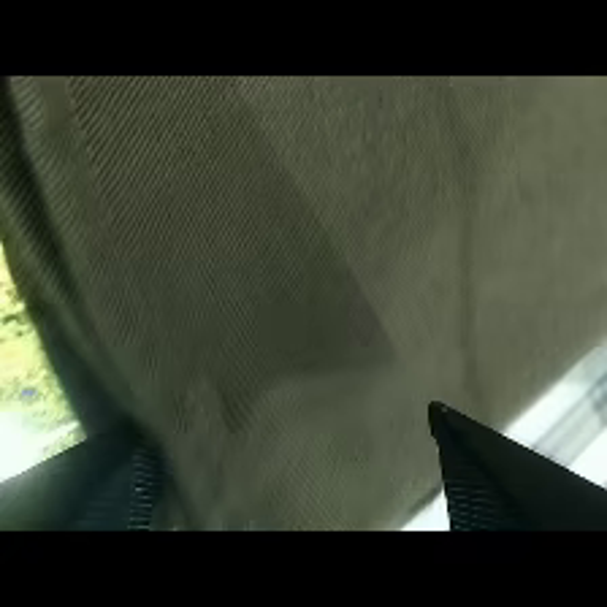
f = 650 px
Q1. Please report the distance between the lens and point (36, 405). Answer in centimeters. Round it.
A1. Roughly 17cm.

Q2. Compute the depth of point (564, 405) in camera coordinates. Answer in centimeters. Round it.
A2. Estimated at 34cm.

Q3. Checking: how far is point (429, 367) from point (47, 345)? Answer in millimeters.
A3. That's roughly 155mm.

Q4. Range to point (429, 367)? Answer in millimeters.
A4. 264mm.

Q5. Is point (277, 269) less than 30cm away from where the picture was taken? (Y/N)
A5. Y

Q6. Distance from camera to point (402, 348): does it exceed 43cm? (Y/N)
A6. N

